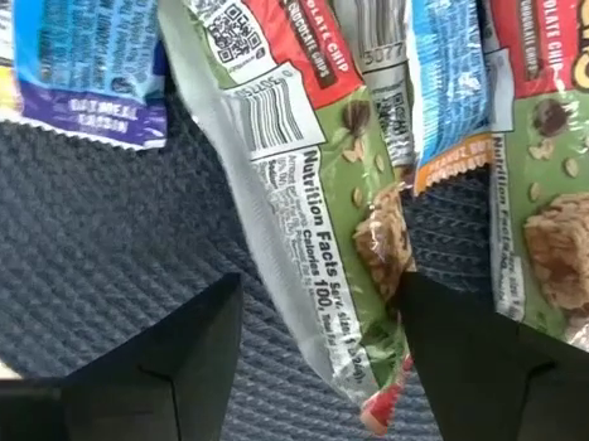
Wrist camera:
| the wrapper at (x=73, y=64) lateral side | Left. |
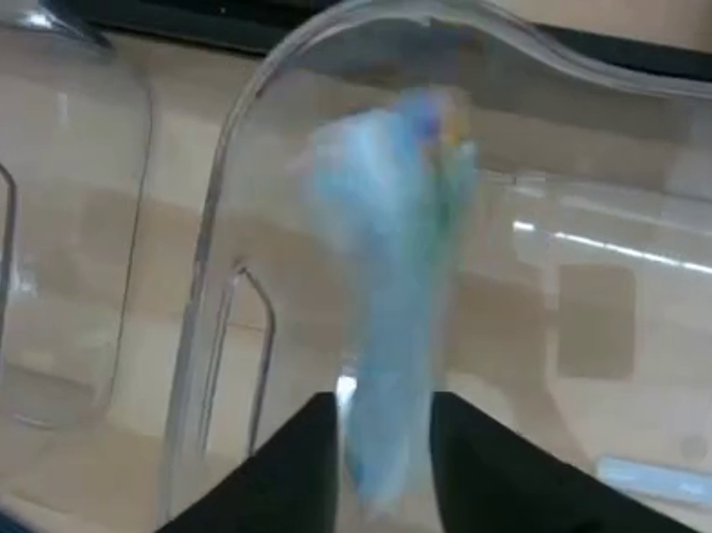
| the light blue bar at (x=671, y=483) lateral side | Right. |
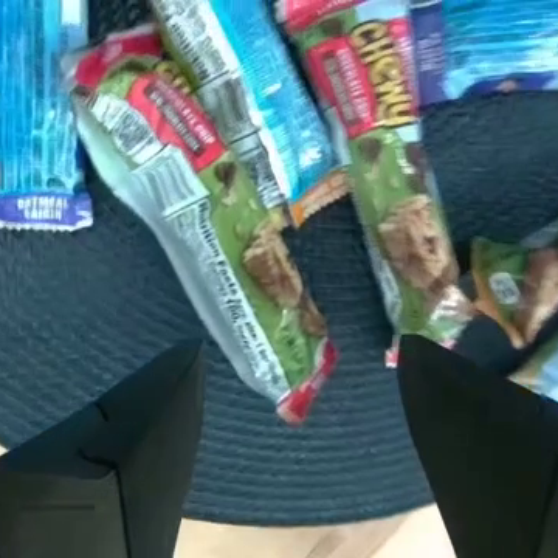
| the wrapper at (x=172, y=172) lateral side | Left. |
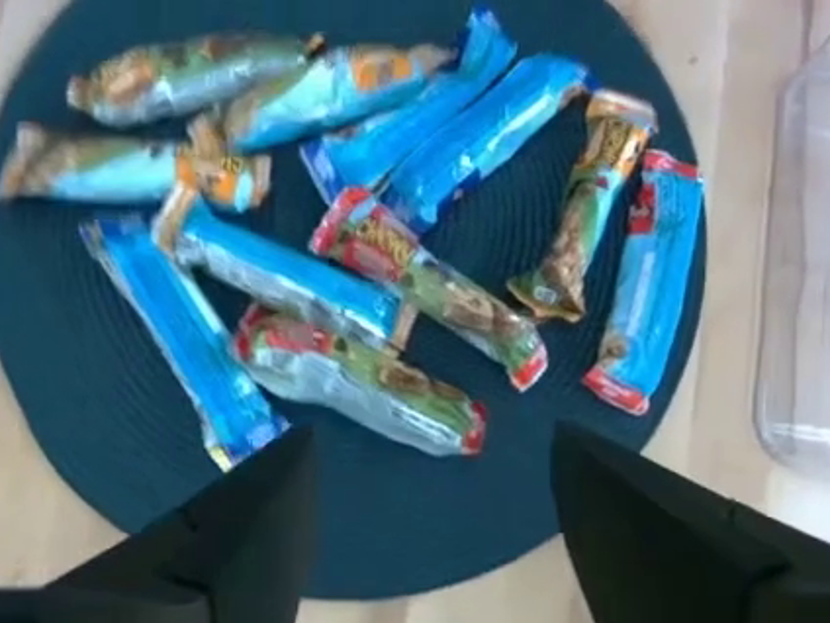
| the wrapper at (x=623, y=379) lateral side | Right. |
